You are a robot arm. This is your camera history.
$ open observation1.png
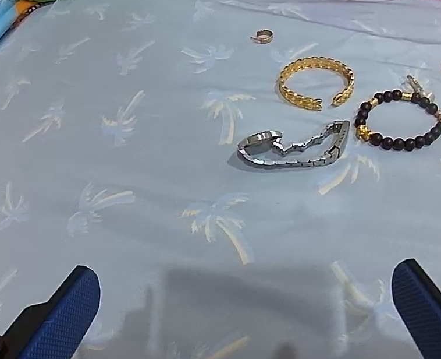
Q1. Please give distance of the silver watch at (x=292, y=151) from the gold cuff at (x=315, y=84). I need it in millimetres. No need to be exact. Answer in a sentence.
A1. The real-world distance between the silver watch at (x=292, y=151) and the gold cuff at (x=315, y=84) is approximately 71 mm.

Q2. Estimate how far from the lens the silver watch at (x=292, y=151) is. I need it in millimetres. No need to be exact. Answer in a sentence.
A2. The silver watch at (x=292, y=151) lies at roughly 237 mm from the camera.

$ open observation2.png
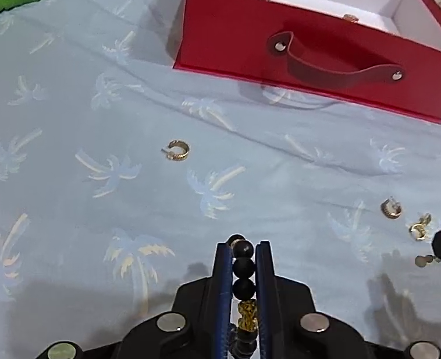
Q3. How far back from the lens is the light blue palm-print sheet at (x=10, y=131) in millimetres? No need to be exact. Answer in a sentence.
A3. In camera coordinates, the light blue palm-print sheet at (x=10, y=131) has a depth of 258 mm.

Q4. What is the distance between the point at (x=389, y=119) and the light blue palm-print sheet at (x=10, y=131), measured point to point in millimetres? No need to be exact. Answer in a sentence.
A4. The direct distance between the point at (x=389, y=119) and the light blue palm-print sheet at (x=10, y=131) works out to 373 mm.

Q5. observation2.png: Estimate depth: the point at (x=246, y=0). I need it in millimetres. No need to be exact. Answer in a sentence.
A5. The distance from the camera to the point at (x=246, y=0) is 288 mm.

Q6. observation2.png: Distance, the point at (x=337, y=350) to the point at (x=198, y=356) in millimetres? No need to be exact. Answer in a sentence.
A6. The direct distance between the point at (x=337, y=350) and the point at (x=198, y=356) works out to 28 mm.

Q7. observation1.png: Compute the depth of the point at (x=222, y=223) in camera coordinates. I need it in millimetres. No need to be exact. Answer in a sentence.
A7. The distance from the camera to the point at (x=222, y=223) is 217 mm.

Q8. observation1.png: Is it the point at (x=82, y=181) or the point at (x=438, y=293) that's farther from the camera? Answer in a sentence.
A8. Of the pair the point at (x=82, y=181) and the point at (x=438, y=293), the one farther out is the point at (x=82, y=181).

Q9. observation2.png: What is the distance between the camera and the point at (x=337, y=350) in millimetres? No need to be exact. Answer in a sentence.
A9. The distance from the camera to the point at (x=337, y=350) is 62 mm.

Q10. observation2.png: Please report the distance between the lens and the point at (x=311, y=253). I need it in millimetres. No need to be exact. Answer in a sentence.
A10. The depth at the point at (x=311, y=253) is 233 mm.

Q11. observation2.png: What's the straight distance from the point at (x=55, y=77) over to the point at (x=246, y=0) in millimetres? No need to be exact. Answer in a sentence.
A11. From the point at (x=55, y=77) to the point at (x=246, y=0) it is 193 mm.

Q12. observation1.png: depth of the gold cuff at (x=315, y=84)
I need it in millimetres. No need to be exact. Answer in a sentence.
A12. The gold cuff at (x=315, y=84) sits 270 mm from the camera.

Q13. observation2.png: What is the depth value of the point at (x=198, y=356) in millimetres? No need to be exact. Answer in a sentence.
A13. Seen from the camera, the point at (x=198, y=356) lies at a depth of 67 mm.

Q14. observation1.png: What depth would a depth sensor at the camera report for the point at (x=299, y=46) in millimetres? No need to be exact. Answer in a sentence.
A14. The estimated depth of the point at (x=299, y=46) from the camera is 303 mm.

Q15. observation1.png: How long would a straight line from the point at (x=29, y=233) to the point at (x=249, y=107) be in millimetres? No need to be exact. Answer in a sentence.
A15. The distance separating the point at (x=29, y=233) and the point at (x=249, y=107) is roughly 193 mm.

